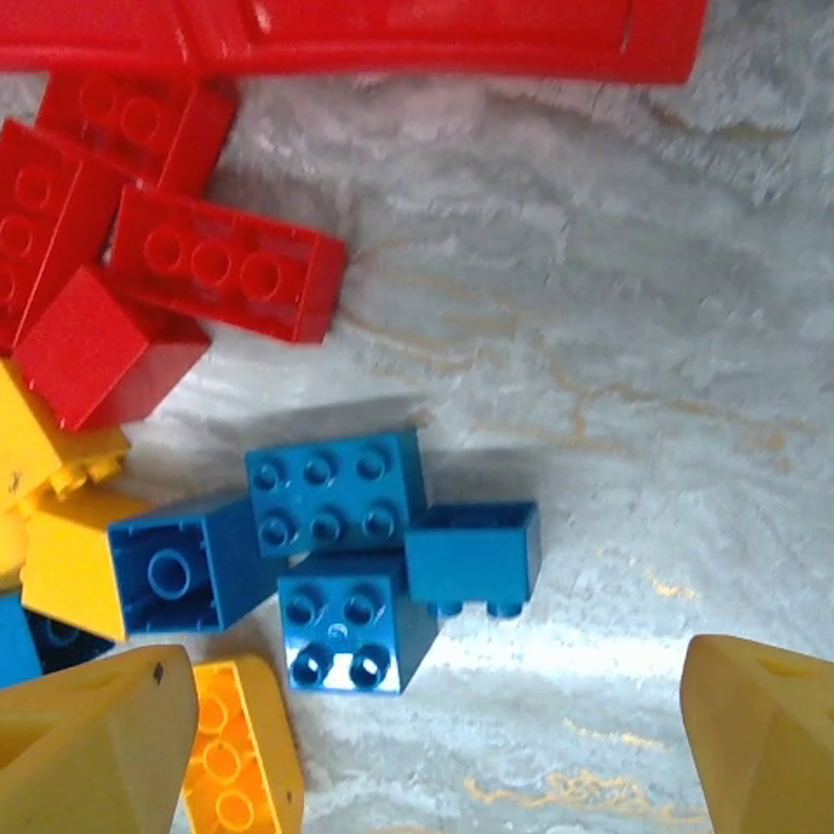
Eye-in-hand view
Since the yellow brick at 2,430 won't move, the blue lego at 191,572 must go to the left in the image to meet it.
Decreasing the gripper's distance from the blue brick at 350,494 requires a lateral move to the left.
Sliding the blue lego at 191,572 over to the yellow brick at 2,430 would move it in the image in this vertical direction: up.
